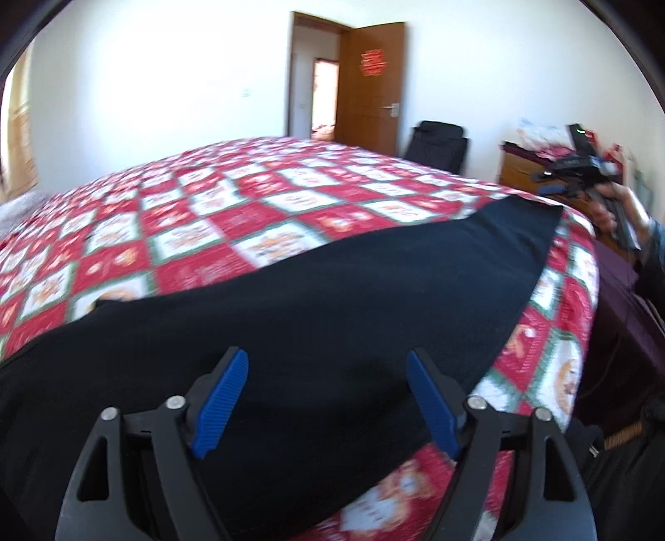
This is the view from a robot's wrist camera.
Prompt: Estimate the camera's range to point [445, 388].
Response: 7.7 cm.

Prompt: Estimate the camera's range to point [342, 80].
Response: 228.3 cm.

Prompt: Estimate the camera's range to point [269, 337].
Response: 12.9 cm.

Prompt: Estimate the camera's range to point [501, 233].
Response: 25.7 cm.

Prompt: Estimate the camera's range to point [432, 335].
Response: 14.6 cm.

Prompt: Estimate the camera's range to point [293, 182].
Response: 44.0 cm.

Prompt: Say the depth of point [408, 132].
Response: 215.1 cm.

